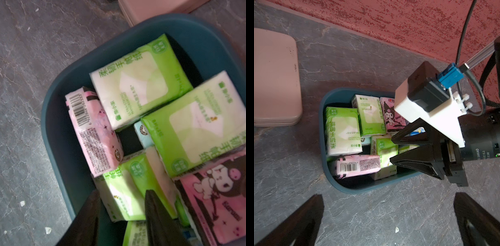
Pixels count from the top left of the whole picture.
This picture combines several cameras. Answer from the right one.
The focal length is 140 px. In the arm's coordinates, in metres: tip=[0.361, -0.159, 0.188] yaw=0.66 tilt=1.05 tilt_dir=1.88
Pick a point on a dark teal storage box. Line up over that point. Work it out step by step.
Dark teal storage box: at (322, 127)
Where the gripper would land: (334, 200)
Error right in the picture ≈ -0.045 m
Error up in the picture ≈ 0.088 m
Picture right, in the arm's axes = (cos(yaw), sin(yaw)) = (cos(0.66), sin(0.66)) = (0.790, 0.613)
Picture up, in the arm's axes = (-sin(yaw), cos(yaw)) = (-0.613, 0.790)
Move = error right * picture right + error up * picture up = -0.045 * (0.790, 0.613) + 0.088 * (-0.613, 0.790) = (-0.089, 0.042) m
New position = tip + move = (0.361, -0.159) + (-0.089, 0.042) = (0.272, -0.117) m
Distance to move = sqrt((-0.089)^2 + 0.042^2) = 0.098 m
Lined up to begin with (within 0.02 m)? 0.098 >= 0.02, so no
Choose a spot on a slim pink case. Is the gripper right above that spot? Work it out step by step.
Slim pink case: at (272, 79)
Where the gripper would land: (334, 200)
Error right in the picture ≈ -0.129 m
Error up in the picture ≈ 0.161 m
Picture right, in the arm's axes = (cos(yaw), sin(yaw)) = (cos(0.66), sin(0.66)) = (0.790, 0.613)
Picture up, in the arm's axes = (-sin(yaw), cos(yaw)) = (-0.613, 0.790)
Move = error right * picture right + error up * picture up = -0.129 * (0.790, 0.613) + 0.161 * (-0.613, 0.790) = (-0.201, 0.048) m
New position = tip + move = (0.361, -0.159) + (-0.201, 0.048) = (0.160, -0.111) m
Distance to move = sqrt((-0.201)^2 + 0.048^2) = 0.207 m
Lined up (within 0.02 m)? 0.207 >= 0.02, so no
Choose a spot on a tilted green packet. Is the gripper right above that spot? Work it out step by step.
Tilted green packet: at (385, 149)
Where the gripper would land: (334, 200)
Error right in the picture ≈ 0.065 m
Error up in the picture ≈ 0.077 m
Picture right, in the arm's axes = (cos(yaw), sin(yaw)) = (cos(0.66), sin(0.66)) = (0.790, 0.613)
Picture up, in the arm's axes = (-sin(yaw), cos(yaw)) = (-0.613, 0.790)
Move = error right * picture right + error up * picture up = 0.065 * (0.790, 0.613) + 0.077 * (-0.613, 0.790) = (0.004, 0.101) m
New position = tip + move = (0.361, -0.159) + (0.004, 0.101) = (0.365, -0.058) m
Distance to move = sqrt(0.004^2 + 0.101^2) = 0.101 m
Lined up (within 0.02 m)? 0.101 >= 0.02, so no
